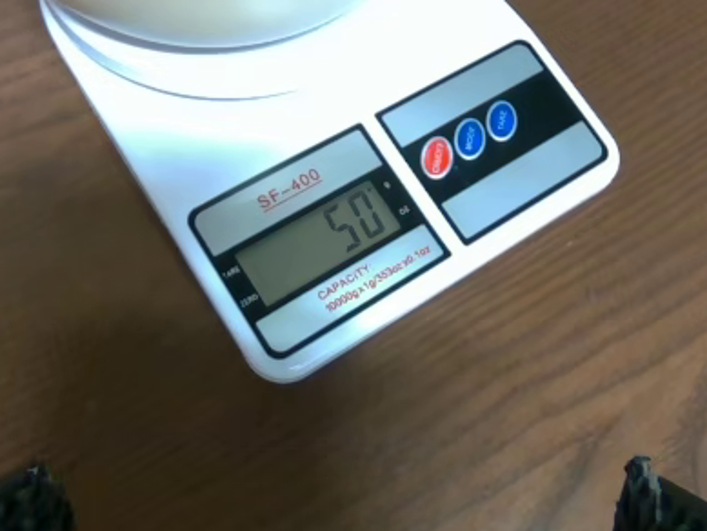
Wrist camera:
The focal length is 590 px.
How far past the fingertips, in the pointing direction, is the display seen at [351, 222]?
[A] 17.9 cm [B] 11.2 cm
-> [B]
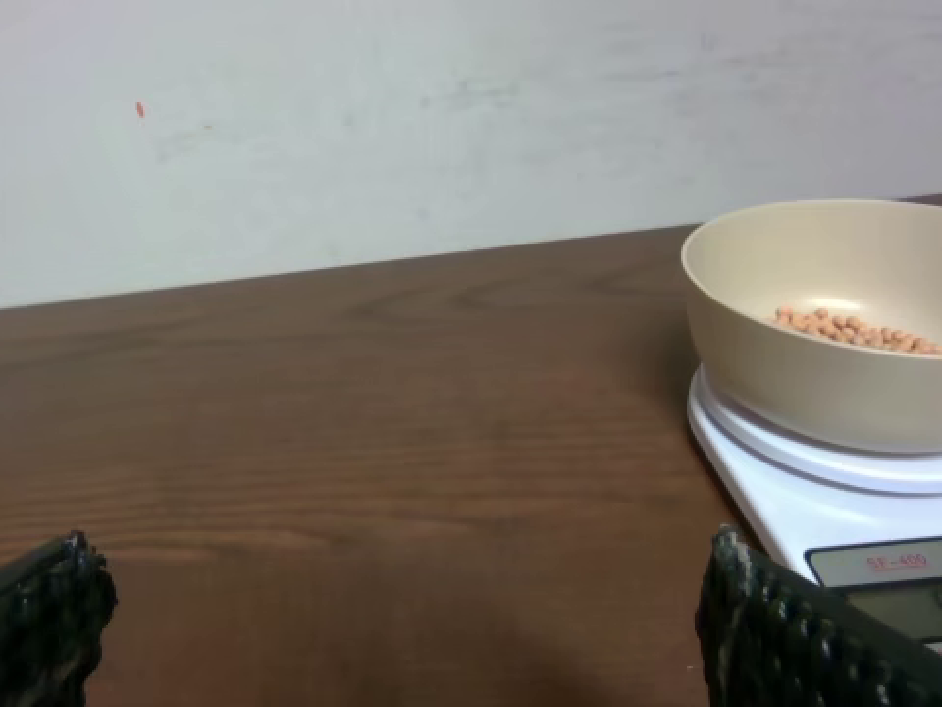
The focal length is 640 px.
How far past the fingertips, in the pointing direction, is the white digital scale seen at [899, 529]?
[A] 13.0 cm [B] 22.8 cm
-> [A]
